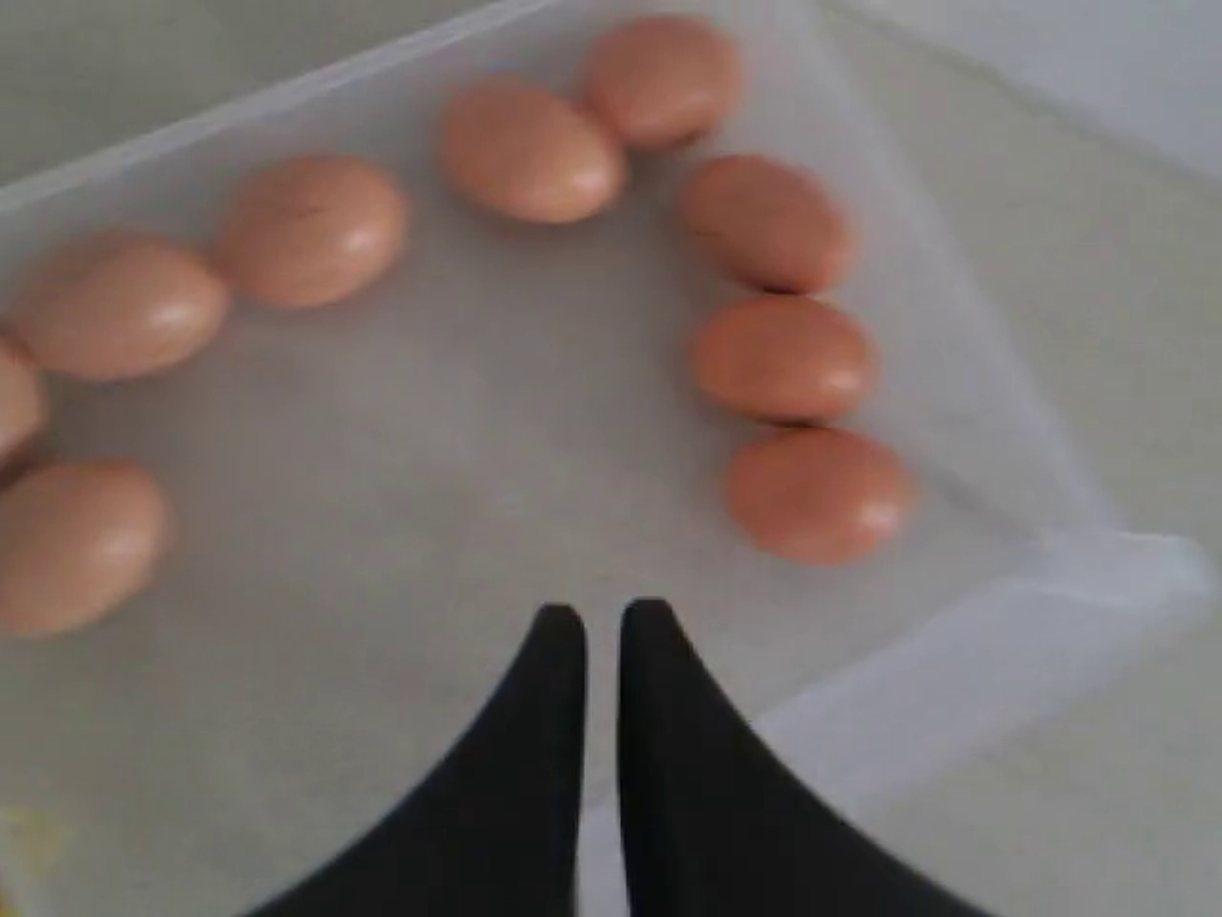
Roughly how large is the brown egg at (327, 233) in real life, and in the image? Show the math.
Actual size: about 5.5 cm
Edges: (218, 233), (407, 233)
Size in pixels = 407 - 218 = 189 px
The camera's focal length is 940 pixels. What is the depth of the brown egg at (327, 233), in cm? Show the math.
Depth = focal length * actual size / size in pixels = 940 * 5.5 / 189 = 27.4 cm
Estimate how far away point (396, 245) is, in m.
0.296
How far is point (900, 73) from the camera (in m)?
0.373
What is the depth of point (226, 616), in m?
0.297
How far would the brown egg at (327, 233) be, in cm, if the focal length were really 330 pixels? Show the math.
Depth = focal length * actual size / size in pixels = 330 * 5.5 / 189 = 9.6 cm
